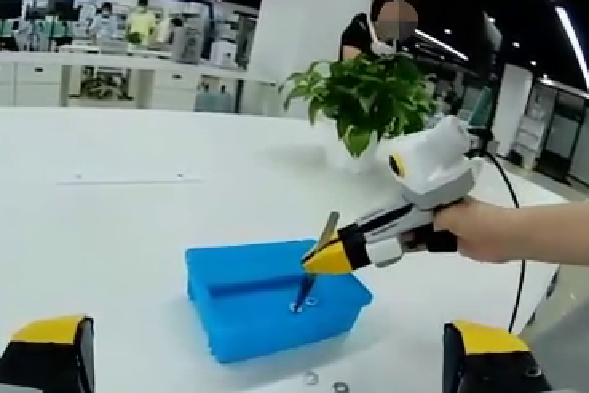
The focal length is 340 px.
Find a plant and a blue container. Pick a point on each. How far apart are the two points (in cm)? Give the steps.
Plant: pixel (375, 98), depth ~ 74.9 cm
Blue container: pixel (241, 288), depth ~ 36.7 cm
Gap across the image ~ 39.9 cm
Depth gap = 74.9 - 36.7 = 38.2 cm
Straight-line distance = sqrt(gap across the image**2 + depth gap**2) = sqrt(39.9**2 + 38.2**2) = 55.2 cm
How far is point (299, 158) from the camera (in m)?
0.909
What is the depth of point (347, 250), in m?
0.301
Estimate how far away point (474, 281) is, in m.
0.454
